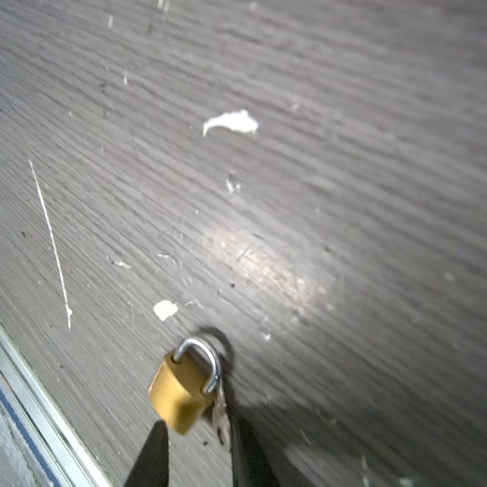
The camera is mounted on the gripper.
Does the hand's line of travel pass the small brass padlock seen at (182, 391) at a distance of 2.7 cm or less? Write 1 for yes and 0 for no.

1

